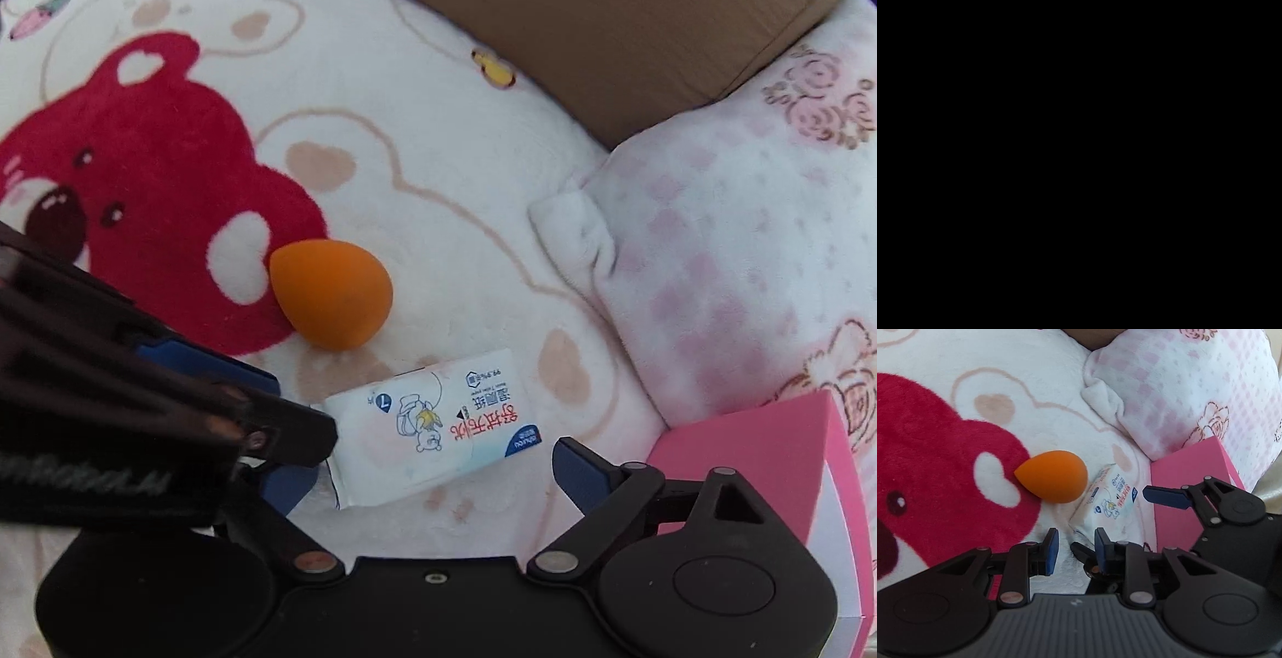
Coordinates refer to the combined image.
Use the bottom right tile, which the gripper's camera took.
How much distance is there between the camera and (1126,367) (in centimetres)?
22.5

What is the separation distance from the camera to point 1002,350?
6.54 inches

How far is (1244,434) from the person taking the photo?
355 millimetres

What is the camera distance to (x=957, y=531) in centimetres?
11.6

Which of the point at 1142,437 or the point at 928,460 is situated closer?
the point at 928,460

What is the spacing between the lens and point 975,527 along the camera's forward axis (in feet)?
0.411

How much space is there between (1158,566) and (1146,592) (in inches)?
1.21

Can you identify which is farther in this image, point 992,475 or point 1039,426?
point 1039,426

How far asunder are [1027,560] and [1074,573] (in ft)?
0.307

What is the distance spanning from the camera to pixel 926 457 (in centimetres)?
11.0

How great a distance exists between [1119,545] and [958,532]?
9.3 centimetres

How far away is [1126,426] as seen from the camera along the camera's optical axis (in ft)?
0.836

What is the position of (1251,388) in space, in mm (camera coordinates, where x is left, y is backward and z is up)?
(-325, -284, 191)

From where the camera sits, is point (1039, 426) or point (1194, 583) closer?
point (1194, 583)

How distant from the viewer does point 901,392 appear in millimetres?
100

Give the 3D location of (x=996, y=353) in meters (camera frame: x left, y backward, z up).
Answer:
(0.075, -0.161, 0.126)

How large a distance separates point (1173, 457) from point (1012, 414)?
219mm
